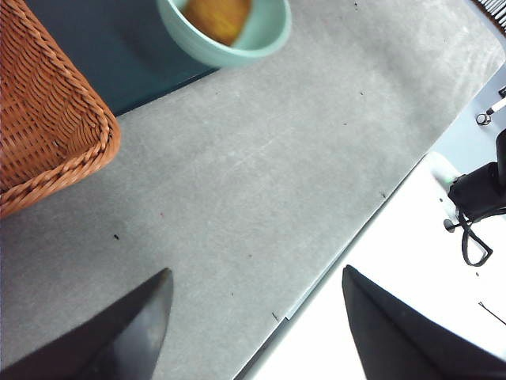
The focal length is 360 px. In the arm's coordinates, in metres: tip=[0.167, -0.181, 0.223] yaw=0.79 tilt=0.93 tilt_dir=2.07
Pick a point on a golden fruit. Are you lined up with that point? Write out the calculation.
Golden fruit: at (217, 16)
Where the gripper would land if lowered vertically: (168, 346)
Gap right in the picture ≈ 0.000 m
Gap up in the picture ≈ 0.311 m
Picture right, in the arm's axes = (cos(yaw), sin(yaw)) = (cos(0.79), sin(0.79)) = (0.704, 0.710)
Picture up, in the arm's axes = (-sin(yaw), cos(yaw)) = (-0.710, 0.704)
Move = gap right · picture right + gap up · picture up = 0.000 · (0.704, 0.710) + 0.311 · (-0.710, 0.704) = (-0.221, 0.219) m
Target = tip + move = (0.167, -0.181) + (-0.221, 0.219) = (-0.054, 0.038) m
Length of the move = √((-0.221)² + 0.219²) = 0.311 m
Lined up (within 0.02 m)? 0.311 ≥ 0.02, so no
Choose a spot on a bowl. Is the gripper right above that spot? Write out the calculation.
Bowl: at (238, 55)
Where the gripper would land if lowered vertically: (168, 346)
Gap right in the picture ≈ 0.021 m
Gap up in the picture ≈ 0.245 m
Picture right, in the arm's axes = (cos(yaw), sin(yaw)) = (cos(0.79), sin(0.79)) = (0.704, 0.710)
Picture up, in the arm's axes = (-sin(yaw), cos(yaw)) = (-0.710, 0.704)
Move = gap right · picture right + gap up · picture up = 0.021 · (0.704, 0.710) + 0.245 · (-0.710, 0.704) = (-0.159, 0.187) m
Target = tip + move = (0.167, -0.181) + (-0.159, 0.187) = (0.008, 0.006) m
Length of the move = √((-0.159)² + 0.187²) = 0.245 m
Lined up (within 0.02 m)? 0.245 ≥ 0.02, so no
